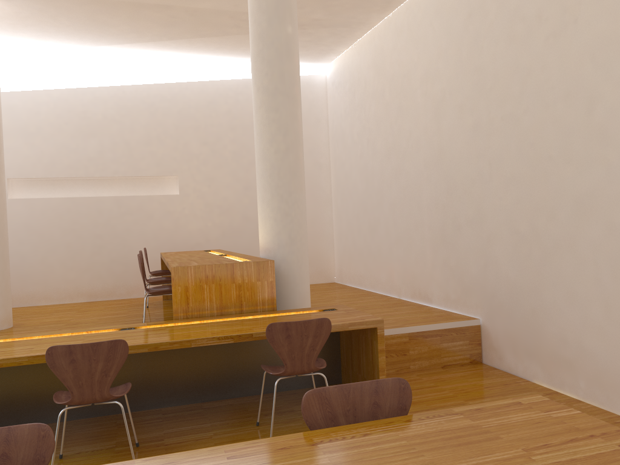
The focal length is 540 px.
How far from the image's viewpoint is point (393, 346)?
4327 mm

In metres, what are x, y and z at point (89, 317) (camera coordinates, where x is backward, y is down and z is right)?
(-5.68, 0.90, -2.33)

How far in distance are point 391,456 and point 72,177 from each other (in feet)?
21.8

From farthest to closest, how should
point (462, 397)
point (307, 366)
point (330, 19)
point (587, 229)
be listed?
point (330, 19) > point (462, 397) > point (587, 229) > point (307, 366)

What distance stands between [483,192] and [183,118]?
4547 millimetres

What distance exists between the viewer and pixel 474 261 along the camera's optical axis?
4616 mm

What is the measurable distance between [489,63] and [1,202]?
4.64 meters

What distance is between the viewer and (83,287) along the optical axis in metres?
7.06

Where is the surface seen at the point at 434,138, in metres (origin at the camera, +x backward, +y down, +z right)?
(-5.16, -0.90, 1.20)

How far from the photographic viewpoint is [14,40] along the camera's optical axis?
641 cm

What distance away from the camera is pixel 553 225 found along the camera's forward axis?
12.2 ft

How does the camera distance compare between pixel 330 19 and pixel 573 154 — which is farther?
pixel 330 19

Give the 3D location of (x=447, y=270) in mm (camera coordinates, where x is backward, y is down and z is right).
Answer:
(-5044, 355, 1294)

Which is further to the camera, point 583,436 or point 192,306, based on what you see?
point 192,306

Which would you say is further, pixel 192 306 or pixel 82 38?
pixel 82 38

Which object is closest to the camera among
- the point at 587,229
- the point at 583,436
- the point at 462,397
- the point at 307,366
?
the point at 583,436

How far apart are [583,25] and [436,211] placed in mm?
2172

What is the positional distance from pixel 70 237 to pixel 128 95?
6.67ft

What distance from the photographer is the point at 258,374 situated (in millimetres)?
3971

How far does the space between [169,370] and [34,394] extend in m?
0.86

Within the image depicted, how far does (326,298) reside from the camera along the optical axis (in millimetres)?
6289

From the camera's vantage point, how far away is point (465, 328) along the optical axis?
453cm

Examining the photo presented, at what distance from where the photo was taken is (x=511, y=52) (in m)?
4.04
